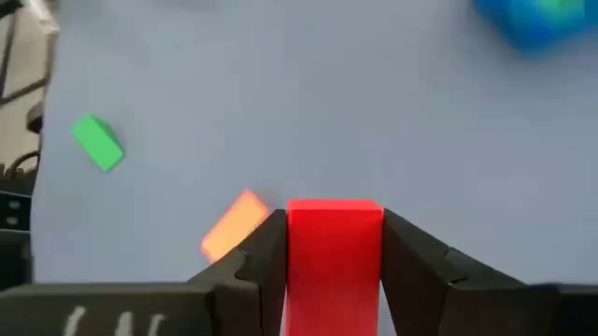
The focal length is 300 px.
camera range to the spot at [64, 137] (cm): 36.7
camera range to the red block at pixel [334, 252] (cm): 9.0
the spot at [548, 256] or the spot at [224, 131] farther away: spot at [224, 131]
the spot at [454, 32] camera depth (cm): 27.1
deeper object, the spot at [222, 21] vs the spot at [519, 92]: spot at [222, 21]
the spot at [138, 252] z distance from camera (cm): 28.0
